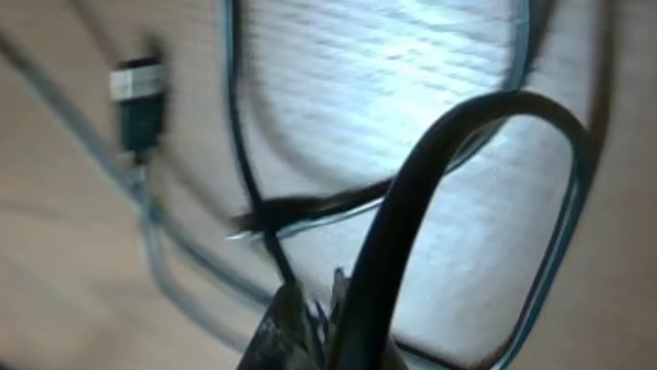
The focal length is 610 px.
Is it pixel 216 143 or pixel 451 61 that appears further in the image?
pixel 216 143

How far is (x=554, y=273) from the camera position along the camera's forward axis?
6.70 inches

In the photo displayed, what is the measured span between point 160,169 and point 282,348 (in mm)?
152

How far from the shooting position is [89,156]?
231 millimetres

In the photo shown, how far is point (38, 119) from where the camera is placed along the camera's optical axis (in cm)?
23.0

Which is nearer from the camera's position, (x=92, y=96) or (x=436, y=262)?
(x=436, y=262)

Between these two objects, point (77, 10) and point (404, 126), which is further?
point (77, 10)

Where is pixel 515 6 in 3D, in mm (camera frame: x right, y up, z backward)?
(40, 38, -129)

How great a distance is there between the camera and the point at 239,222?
0.215 metres

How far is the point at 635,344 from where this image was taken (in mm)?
174

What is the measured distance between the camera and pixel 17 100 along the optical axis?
0.228 meters

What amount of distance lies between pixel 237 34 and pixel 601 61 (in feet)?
0.299

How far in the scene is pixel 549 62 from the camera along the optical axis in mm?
134

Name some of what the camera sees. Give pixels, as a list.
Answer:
- black cable (275,213)

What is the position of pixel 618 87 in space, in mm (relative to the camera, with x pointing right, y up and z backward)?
(62, 21, -131)

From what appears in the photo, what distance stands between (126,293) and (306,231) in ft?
0.410

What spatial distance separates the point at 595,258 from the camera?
161mm
